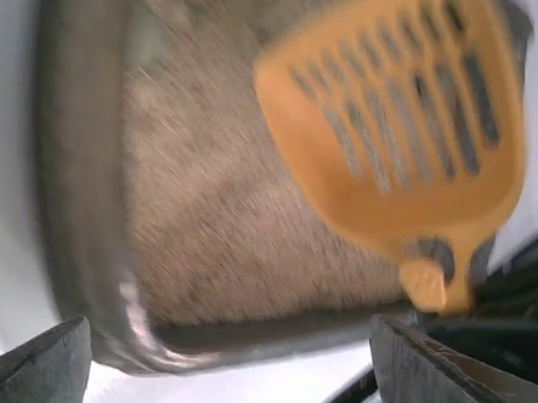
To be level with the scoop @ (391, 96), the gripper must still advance 0.099 m.
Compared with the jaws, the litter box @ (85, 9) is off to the left.
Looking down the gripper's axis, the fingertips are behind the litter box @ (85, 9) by 0.139 m.
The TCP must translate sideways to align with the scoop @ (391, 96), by 0.067 m right.
